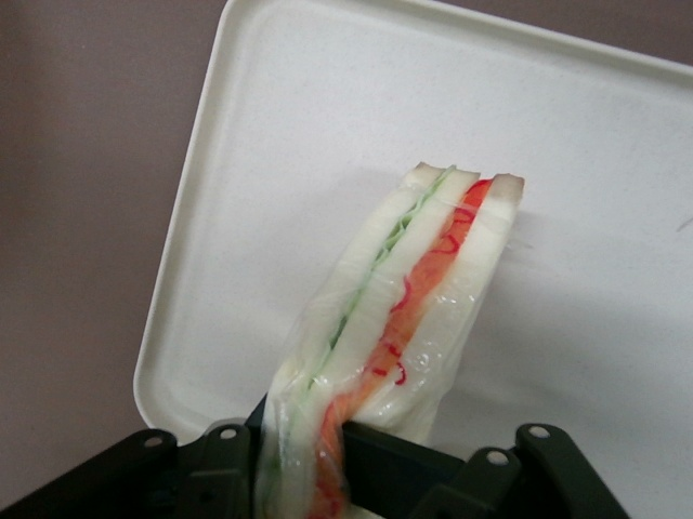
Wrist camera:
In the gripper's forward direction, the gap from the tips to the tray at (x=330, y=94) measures 3.0 inches.
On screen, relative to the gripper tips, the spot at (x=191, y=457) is lower.
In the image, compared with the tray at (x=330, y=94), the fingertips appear lower.
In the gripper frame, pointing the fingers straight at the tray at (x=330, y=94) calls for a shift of 0.1 inches right and 5.1 inches up.
